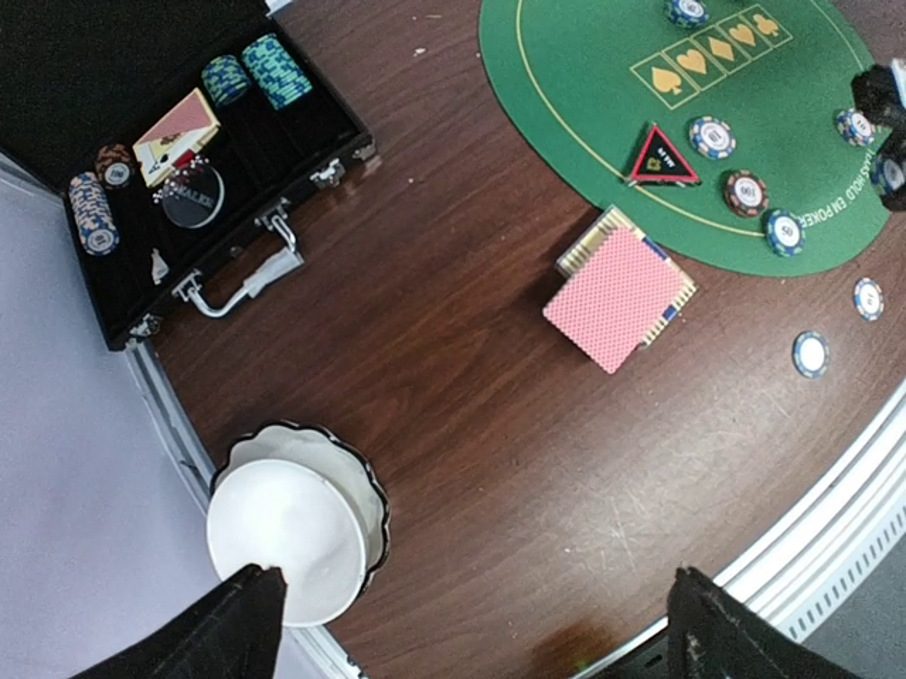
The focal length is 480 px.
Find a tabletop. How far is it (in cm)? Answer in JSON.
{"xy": [453, 368], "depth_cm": 35.5}
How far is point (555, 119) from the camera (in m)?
0.366
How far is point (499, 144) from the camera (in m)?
0.369
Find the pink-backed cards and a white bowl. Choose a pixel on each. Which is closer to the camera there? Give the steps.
Pink-backed cards: pixel (619, 290), depth ≈ 31.6 cm
White bowl: pixel (286, 541), depth ≈ 28.6 cm
Compare the depths: 28.6 < 31.6
Closer to the camera: white bowl
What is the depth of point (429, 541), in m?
0.344
